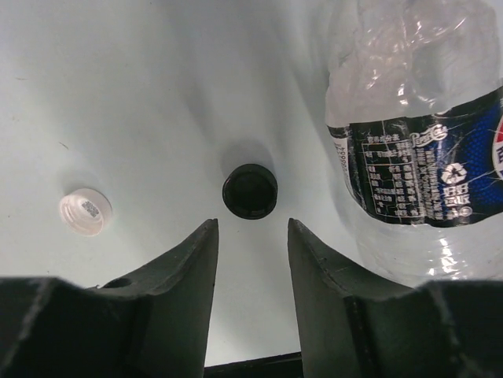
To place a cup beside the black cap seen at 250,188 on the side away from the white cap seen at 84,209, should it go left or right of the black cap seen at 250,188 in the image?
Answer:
right
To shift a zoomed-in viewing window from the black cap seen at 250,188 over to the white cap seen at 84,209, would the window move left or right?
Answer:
left
